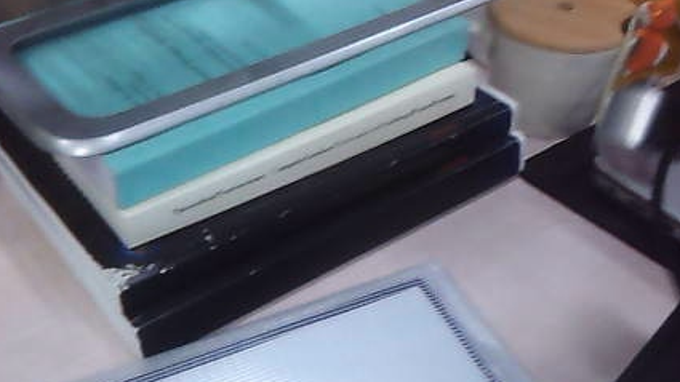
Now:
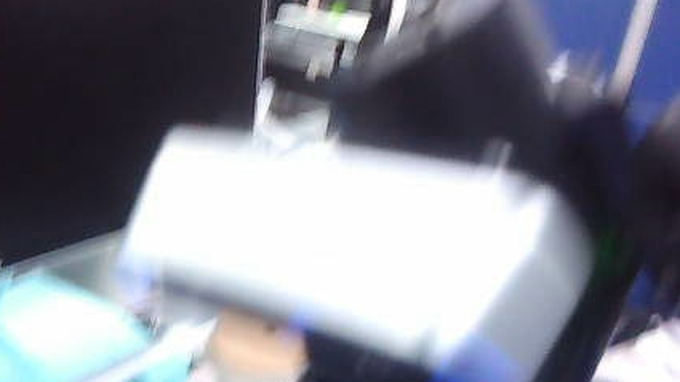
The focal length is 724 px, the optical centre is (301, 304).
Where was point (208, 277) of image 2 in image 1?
moved
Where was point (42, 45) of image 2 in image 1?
out of view
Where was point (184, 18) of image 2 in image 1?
out of view
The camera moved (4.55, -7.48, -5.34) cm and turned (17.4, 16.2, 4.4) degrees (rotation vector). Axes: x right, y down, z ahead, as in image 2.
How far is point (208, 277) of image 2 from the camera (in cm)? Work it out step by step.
In image 1: it moved, so can't triangulate
Depth by eye ≈ 11.9 cm
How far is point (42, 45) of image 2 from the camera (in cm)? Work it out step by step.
In image 1: out of view, so can't triangulate
Depth by eye ≈ 43.9 cm
